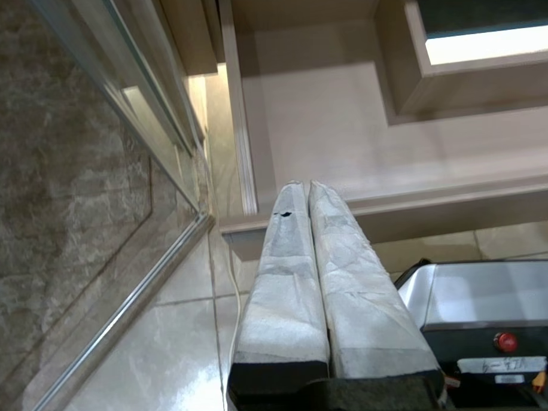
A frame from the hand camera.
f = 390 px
<question>Is the surface at (x=270, y=151) nearer to the camera than the surface at (x=22, y=326), or the other way round?</question>
<answer>The surface at (x=270, y=151).</answer>
<question>Need the farther of the surface at (x=75, y=217) and the surface at (x=256, y=170) from the camera.</question>
<answer>The surface at (x=75, y=217).</answer>
<question>How far does the camera sit from the surface at (x=474, y=346) in centimeters?</question>
<answer>57.2 cm.</answer>
<question>Is the surface at (x=453, y=345) at less than 30 cm from the camera? Answer yes or no.</question>
<answer>No.</answer>
<question>In this picture, how far from the camera is the surface at (x=355, y=133) in centimeters?</question>
<answer>64.4 cm.</answer>
<question>how far apart the surface at (x=22, y=326) and the surface at (x=270, y=151)
I need it in centimeters.</question>
<answer>61.6 cm.</answer>
